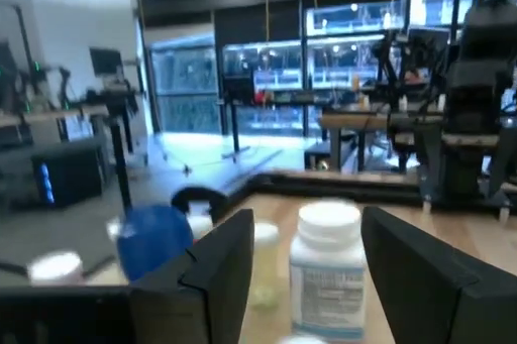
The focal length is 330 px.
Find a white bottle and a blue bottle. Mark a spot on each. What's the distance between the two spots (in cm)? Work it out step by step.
White bottle: at (328, 253), depth ≈ 19.7 cm
Blue bottle: at (156, 234), depth ≈ 16.8 cm
Gap across the image ≈ 9.5 cm
Depth gap = 19.7 - 16.8 = 2.9 cm
Straight-line distance = √(gap across the image² + depth gap²) = √(9.5² + 2.9²) = 9.9 cm
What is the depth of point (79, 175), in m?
2.867
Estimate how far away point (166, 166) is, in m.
3.815
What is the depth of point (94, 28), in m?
3.881
